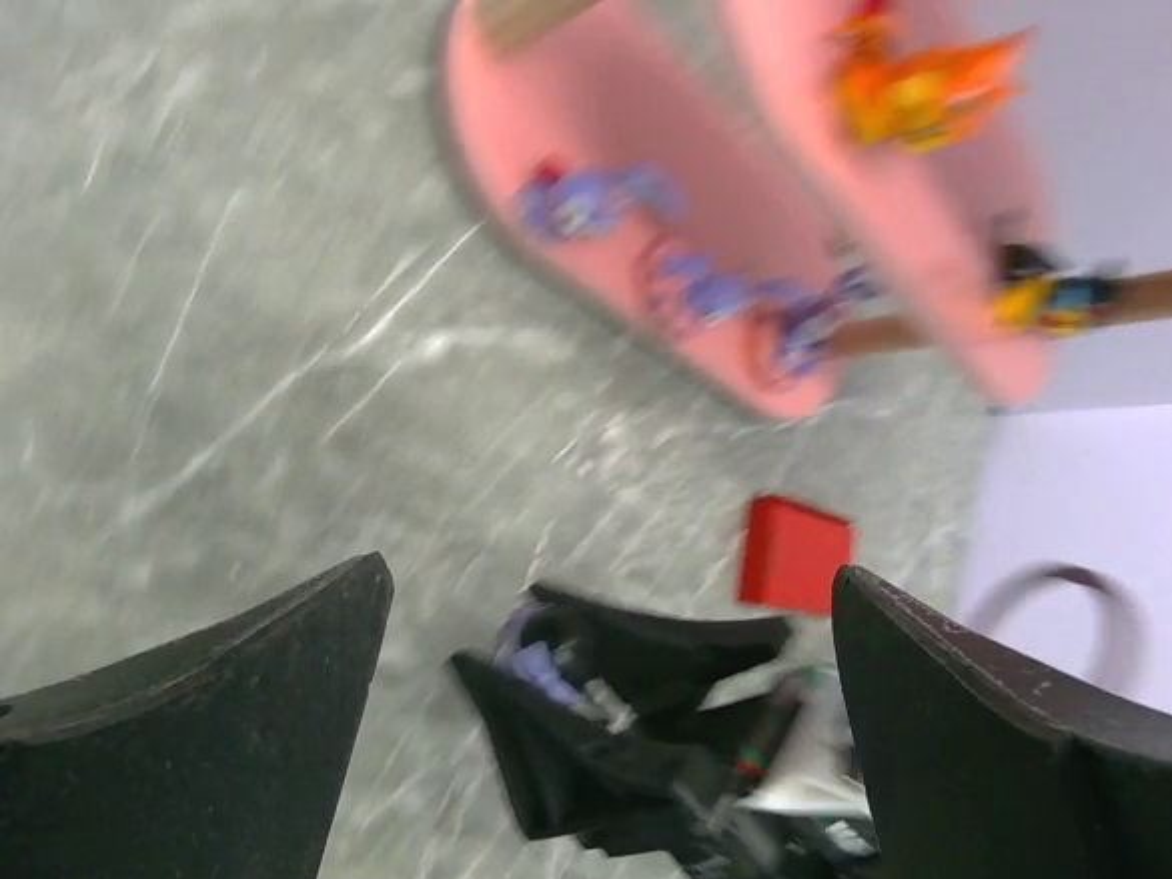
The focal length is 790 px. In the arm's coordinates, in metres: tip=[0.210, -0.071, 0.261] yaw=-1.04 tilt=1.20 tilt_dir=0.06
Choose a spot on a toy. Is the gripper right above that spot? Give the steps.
Toy: pixel (932, 99)
Where the gripper would land: (159, 563)
Error right in the image ≈ 0.165 m
Error up in the image ≈ 0.174 m
Image right, in the arm's axes = (cos(yaw), sin(yaw)) = (cos(-1.04), sin(-1.04)) = (0.506, -0.862)
Image up, in the arm's axes = (-sin(yaw), cos(yaw)) = (0.862, 0.506)
Move = error right * image right + error up * image up = 0.165 * (0.506, -0.862) + 0.174 * (0.862, 0.506) = (0.233, -0.054) m
Goal = tip + move = (0.210, -0.071) + (0.233, -0.054) = (0.443, -0.125) m
Distance to move = sqrt(0.233^2 + (-0.054)^2) = 0.239 m
Lined up (within 0.02 m)? 0.239 >= 0.02, so no
